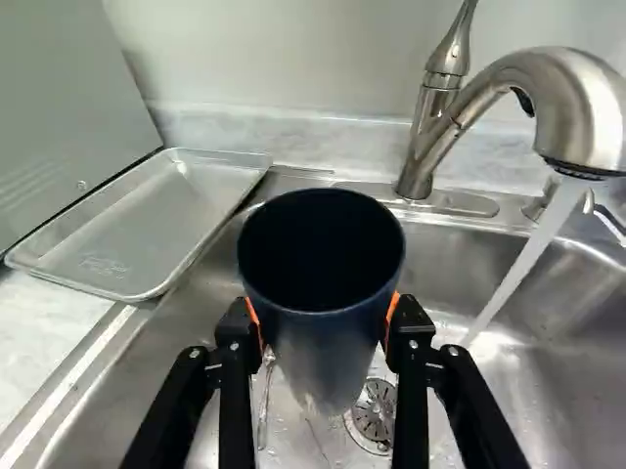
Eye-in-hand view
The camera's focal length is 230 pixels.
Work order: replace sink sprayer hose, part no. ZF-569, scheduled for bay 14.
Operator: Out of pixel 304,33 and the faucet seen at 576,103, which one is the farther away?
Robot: pixel 304,33
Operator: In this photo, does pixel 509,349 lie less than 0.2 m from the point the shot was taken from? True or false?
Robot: False
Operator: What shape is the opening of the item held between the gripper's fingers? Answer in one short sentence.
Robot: The opening is round.
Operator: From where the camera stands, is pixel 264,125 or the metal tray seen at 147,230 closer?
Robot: metal tray seen at 147,230
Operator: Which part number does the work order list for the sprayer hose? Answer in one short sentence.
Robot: The part number listed is ZF-569.
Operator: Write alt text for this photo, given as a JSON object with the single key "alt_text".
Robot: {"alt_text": "A robot gripper holds a dark cup over a metal sink while water runs from the faucet, with a metal tray on the left."}
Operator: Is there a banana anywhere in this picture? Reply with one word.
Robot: No
